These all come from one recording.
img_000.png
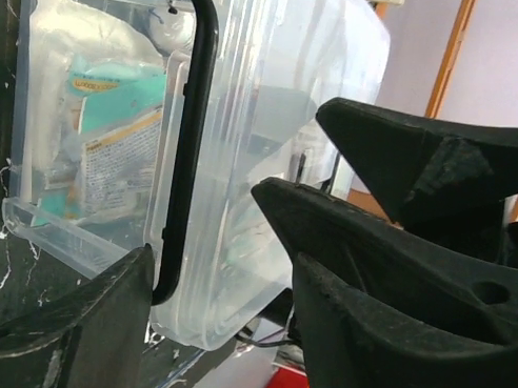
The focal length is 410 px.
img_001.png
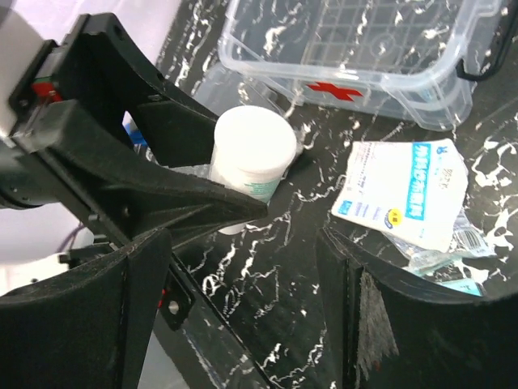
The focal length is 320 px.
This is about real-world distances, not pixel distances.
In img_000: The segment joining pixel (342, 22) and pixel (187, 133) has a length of 117mm.
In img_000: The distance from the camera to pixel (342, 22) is 201mm.
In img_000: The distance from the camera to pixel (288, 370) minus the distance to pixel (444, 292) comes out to 867mm.
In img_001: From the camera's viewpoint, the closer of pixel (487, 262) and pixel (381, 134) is pixel (487, 262).
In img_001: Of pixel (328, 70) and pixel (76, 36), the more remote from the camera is pixel (328, 70).
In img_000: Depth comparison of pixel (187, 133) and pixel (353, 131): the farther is pixel (353, 131).
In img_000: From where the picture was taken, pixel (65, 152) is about 213mm away.
